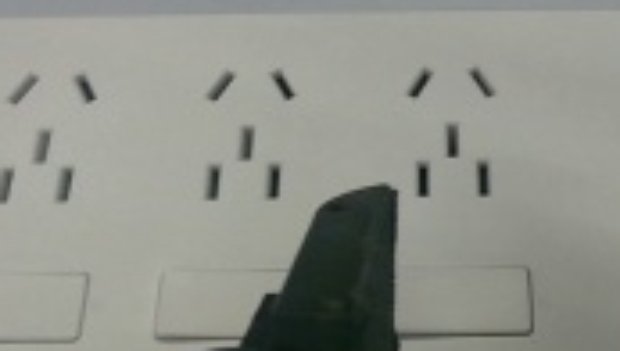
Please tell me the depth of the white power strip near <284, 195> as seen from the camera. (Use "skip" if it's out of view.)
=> 16.6 cm
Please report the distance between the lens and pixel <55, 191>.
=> 17.5 cm
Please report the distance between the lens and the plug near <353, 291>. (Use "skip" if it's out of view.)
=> skip
